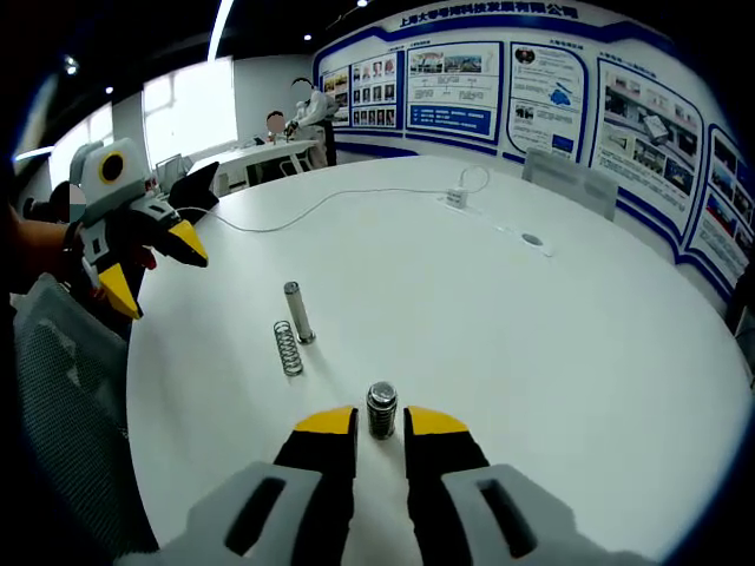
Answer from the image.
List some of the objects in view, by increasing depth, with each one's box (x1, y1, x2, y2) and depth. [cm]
metal pin: [366, 381, 398, 440]; 11.1 cm
metal spring: [368, 406, 396, 439]; 12.3 cm
metal spring: [274, 321, 303, 376]; 18.1 cm
metal pin: [284, 282, 315, 344]; 20.1 cm
white power adapter: [446, 186, 470, 210]; 44.4 cm
white desk: [189, 140, 316, 196]; 158.9 cm

